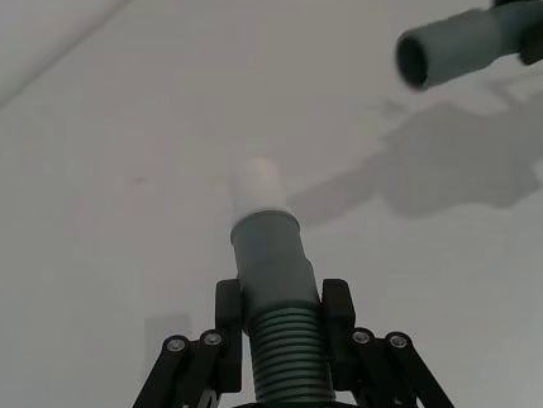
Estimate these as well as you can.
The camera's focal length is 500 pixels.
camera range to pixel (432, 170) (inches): 13
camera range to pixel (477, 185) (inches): 12
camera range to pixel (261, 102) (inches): 16
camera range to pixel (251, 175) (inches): 8
